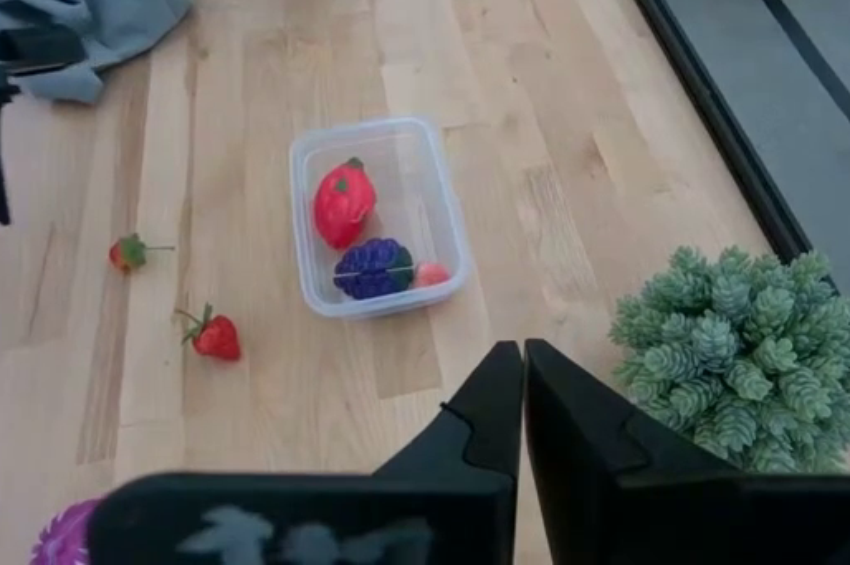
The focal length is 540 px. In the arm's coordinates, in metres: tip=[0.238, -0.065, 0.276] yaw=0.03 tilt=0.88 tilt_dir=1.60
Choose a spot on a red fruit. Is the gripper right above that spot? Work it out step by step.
Red fruit: at (344, 199)
Going straight down, the gripper lands at: (483, 512)
Gap right in the picture: about -0.107 m
Gap up in the picture: about 0.221 m
Picture right, in the arm's axes = (cos(yaw), sin(yaw)) = (cos(0.03), sin(0.03)) = (1.000, 0.030)
Picture up, in the arm's axes = (-sin(yaw), cos(yaw)) = (-0.030, 1.000)
Move = gap right * picture right + gap up * picture up = -0.107 * (1.000, 0.030) + 0.221 * (-0.030, 1.000) = (-0.114, 0.218) m
New position = tip + move = (0.238, -0.065) + (-0.114, 0.218) = (0.124, 0.153) m
Distance to move = sqrt((-0.114)^2 + 0.218^2) = 0.246 m
Lined up (within 0.02 m)? 0.246 >= 0.02, so no
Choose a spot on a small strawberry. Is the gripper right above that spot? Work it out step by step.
Small strawberry: at (212, 334)
Going straight down, the gripper lands at: (483, 512)
Gap right in the picture: about -0.197 m
Gap up in the picture: about 0.115 m
Picture right, in the arm's axes = (cos(yaw), sin(yaw)) = (cos(0.03), sin(0.03)) = (1.000, 0.030)
Picture up, in the arm's axes = (-sin(yaw), cos(yaw)) = (-0.030, 1.000)
Move = gap right * picture right + gap up * picture up = -0.197 * (1.000, 0.030) + 0.115 * (-0.030, 1.000) = (-0.200, 0.109) m
New position = tip + move = (0.238, -0.065) + (-0.200, 0.109) = (0.038, 0.044) m
Distance to move = sqrt((-0.200)^2 + 0.109^2) = 0.228 m
Lined up (within 0.02 m)? 0.228 >= 0.02, so no
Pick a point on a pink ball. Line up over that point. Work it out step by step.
Pink ball: at (58, 537)
Going straight down, the gripper lands at: (483, 512)
Gap right in the picture: about -0.251 m
Gap up in the picture: about -0.019 m
Picture right, in the arm's axes = (cos(yaw), sin(yaw)) = (cos(0.03), sin(0.03)) = (1.000, 0.030)
Picture up, in the arm's axes = (-sin(yaw), cos(yaw)) = (-0.030, 1.000)
Move = gap right * picture right + gap up * picture up = -0.251 * (1.000, 0.030) + (-0.019) * (-0.030, 1.000) = (-0.250, -0.027) m
New position = tip + move = (0.238, -0.065) + (-0.250, -0.027) = (-0.012, -0.092) m
Distance to move = sqrt((-0.250)^2 + (-0.027)^2) = 0.251 m
Already lined up (within 0.02 m)? 0.251 >= 0.02, so no
